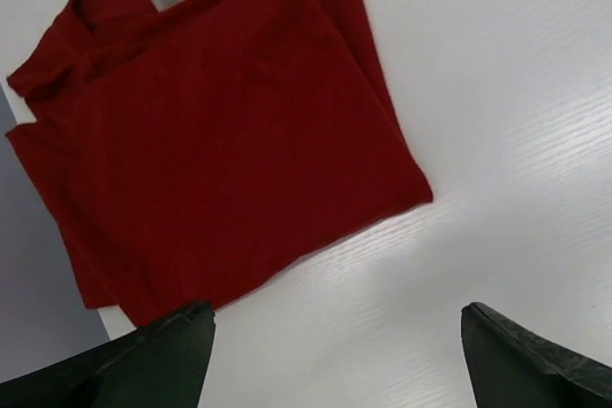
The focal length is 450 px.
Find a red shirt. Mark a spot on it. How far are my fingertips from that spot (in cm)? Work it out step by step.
Where the fingertips would meet: pixel (335, 308), depth ≈ 14.9 cm
Red shirt: pixel (216, 136), depth ≈ 33.0 cm
Ahead = object depth - fingertip depth = 33.0 - 14.9 = 18.1 cm
Right of the fingertips ≈ -9.5 cm
Down from the fingertips ≈ -10.6 cm
Distance = sqrt(ahead^2 + right^2 + down^2) = sqrt(18.1^2 + (-9.5)^2 + (-10.6)^2) = 23.0 cm
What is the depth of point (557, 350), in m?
0.098
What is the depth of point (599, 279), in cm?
31.0
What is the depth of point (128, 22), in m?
0.348
